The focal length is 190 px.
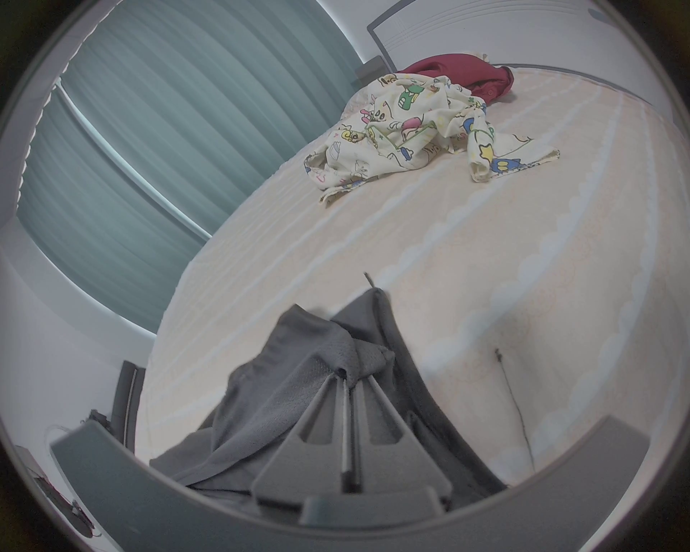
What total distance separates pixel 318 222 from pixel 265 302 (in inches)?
5.46

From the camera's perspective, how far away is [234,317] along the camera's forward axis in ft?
0.886

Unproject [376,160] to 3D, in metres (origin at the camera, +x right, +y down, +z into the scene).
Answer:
(0.045, -0.162, 0.235)

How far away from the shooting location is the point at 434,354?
0.105m

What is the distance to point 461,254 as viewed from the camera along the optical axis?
0.425ft

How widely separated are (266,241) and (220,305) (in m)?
0.160

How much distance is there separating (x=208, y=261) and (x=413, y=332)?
80.0cm

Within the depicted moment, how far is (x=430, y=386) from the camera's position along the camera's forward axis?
0.095m

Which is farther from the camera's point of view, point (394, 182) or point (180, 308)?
point (180, 308)

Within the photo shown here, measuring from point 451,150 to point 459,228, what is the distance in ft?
0.477

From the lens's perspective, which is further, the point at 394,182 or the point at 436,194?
the point at 394,182

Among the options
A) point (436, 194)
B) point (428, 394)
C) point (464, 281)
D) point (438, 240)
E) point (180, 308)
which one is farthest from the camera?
point (180, 308)

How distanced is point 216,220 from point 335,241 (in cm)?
150.6

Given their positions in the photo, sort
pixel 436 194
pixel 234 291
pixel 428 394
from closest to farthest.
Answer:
pixel 428 394
pixel 436 194
pixel 234 291

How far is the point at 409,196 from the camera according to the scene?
0.646 feet

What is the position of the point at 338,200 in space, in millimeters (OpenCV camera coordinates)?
(-9, -118, 280)

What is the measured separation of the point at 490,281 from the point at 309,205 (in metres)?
0.314

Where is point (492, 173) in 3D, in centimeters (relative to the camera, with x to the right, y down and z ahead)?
(14.9, -10.4, 14.3)

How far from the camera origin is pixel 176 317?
550mm

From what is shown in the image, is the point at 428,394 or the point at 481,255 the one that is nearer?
the point at 428,394

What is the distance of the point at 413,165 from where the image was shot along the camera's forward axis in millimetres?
214

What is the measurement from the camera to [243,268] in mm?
358

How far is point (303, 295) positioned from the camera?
0.203 meters
